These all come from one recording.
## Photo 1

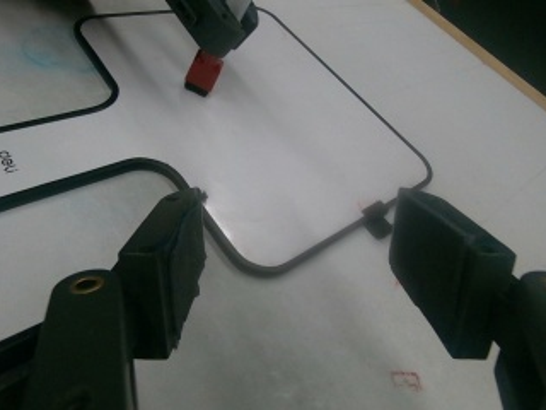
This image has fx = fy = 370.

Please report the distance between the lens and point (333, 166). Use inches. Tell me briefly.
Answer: Depth: 8.6 in.
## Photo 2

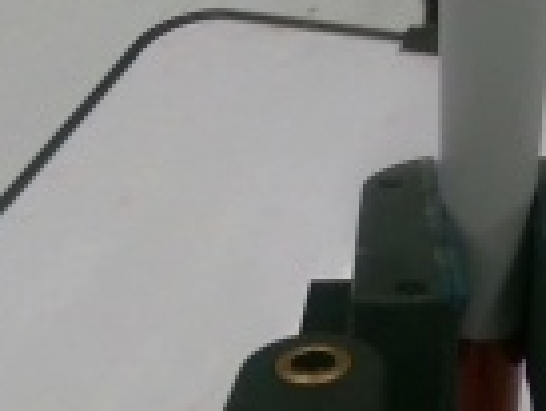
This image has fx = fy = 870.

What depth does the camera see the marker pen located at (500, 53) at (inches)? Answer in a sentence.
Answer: It's about 3.4 in away.
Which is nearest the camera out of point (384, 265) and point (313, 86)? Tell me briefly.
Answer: Point (384, 265).
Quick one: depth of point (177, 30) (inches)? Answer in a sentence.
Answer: That's 9.1 in.
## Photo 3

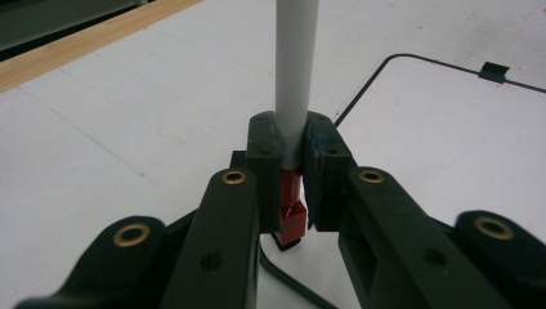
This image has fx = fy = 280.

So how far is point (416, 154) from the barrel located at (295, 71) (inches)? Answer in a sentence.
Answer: I'd say 4.3 in.
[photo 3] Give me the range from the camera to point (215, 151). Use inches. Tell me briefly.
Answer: Depth: 6.6 in.
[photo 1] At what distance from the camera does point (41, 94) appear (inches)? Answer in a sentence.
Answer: I'd estimate 7.4 in.
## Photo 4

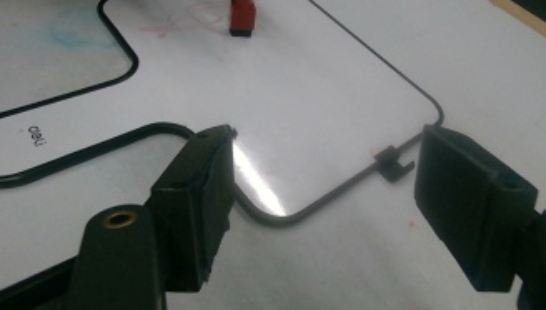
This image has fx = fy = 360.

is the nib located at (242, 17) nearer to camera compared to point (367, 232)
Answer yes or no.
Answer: No.
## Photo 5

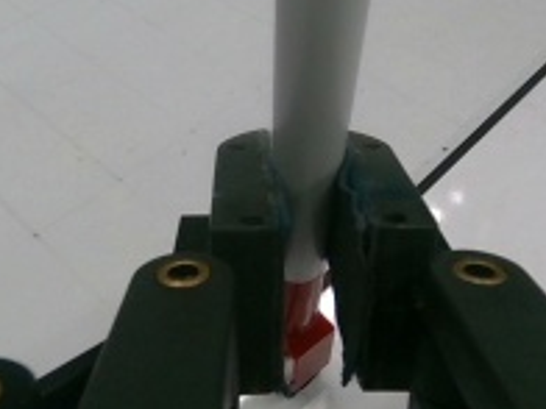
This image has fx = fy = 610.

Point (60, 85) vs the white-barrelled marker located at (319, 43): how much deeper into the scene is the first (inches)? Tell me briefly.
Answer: Roughly 5.5 in farther from the camera.
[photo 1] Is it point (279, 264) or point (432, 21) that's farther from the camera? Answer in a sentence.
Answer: Point (432, 21) is further.
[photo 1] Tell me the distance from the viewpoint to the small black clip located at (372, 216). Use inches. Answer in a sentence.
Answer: It's 8.0 in away.
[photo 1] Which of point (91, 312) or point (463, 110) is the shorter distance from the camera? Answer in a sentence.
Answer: Point (91, 312) is closer.
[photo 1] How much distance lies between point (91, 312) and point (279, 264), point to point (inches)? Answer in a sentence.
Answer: My estimate is 4.4 in.
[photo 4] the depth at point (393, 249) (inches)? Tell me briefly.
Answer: Approximately 6.9 in.
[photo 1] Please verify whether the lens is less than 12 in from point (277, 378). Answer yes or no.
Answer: Yes.
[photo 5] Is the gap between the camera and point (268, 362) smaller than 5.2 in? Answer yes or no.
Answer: Yes.
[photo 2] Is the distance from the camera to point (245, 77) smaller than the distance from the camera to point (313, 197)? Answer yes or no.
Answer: No.
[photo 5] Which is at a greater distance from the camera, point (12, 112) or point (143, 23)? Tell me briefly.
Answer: Probably point (143, 23).
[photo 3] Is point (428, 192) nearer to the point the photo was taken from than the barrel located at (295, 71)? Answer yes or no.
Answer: No.
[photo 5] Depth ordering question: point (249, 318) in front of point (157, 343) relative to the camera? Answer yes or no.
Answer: No.
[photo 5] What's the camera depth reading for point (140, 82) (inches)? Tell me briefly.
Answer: About 8.6 in.
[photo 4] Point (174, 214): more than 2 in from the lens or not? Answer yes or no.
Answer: Yes.
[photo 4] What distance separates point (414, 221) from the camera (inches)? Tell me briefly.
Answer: 7.4 in.
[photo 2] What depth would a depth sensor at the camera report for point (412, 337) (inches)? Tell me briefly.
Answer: Depth: 3.1 in.
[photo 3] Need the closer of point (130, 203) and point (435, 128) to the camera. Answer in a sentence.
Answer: It's point (130, 203).
